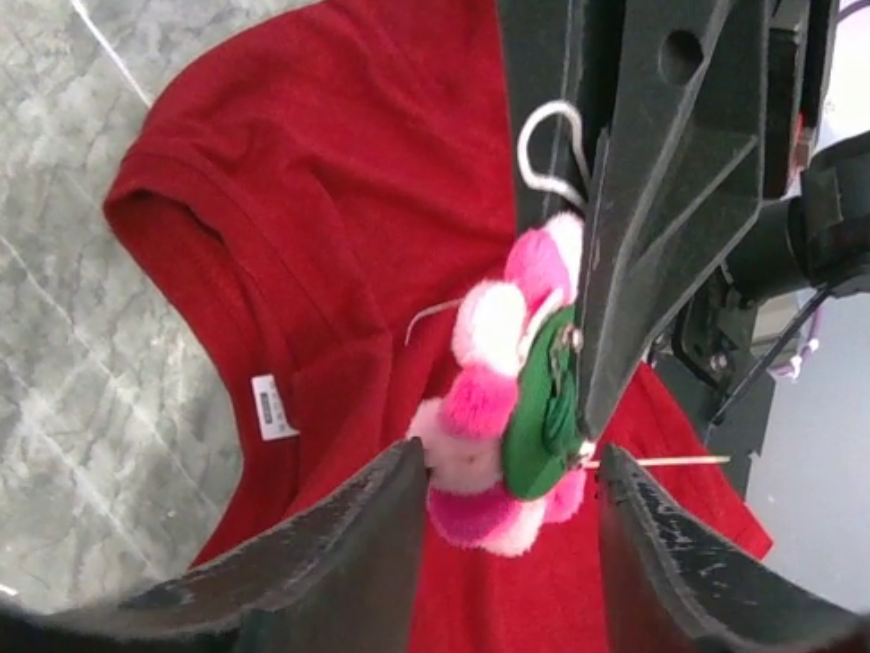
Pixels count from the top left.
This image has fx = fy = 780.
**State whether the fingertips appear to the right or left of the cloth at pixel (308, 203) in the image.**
right

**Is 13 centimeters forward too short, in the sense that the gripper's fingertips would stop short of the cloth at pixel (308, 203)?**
yes

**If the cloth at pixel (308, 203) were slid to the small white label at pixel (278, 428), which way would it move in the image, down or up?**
down

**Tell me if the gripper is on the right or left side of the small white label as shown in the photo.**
right

